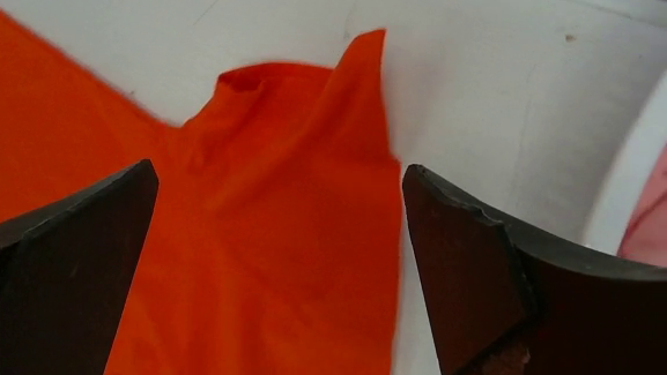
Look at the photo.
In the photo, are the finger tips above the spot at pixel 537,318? yes
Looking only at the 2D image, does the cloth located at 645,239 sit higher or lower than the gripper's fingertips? lower
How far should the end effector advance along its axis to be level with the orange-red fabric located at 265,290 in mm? 21 mm
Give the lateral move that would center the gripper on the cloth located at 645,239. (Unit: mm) right 142 mm
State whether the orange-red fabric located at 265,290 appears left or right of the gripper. left
